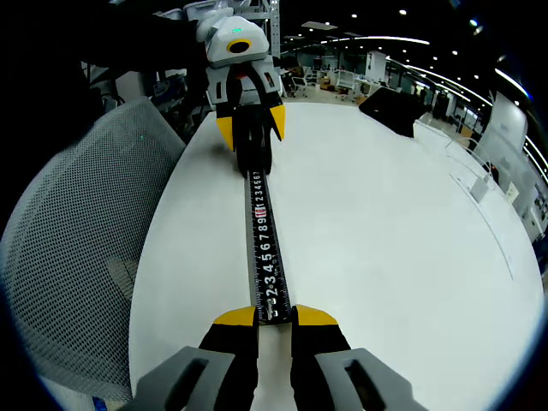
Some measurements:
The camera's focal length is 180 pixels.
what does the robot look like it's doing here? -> handling a measuring tape
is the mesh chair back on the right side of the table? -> no, it's on the left
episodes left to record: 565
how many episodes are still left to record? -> there are 565 episodes left to record.
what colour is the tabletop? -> white
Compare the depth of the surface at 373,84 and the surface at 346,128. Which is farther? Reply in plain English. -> The farther one is the surface at 373,84.
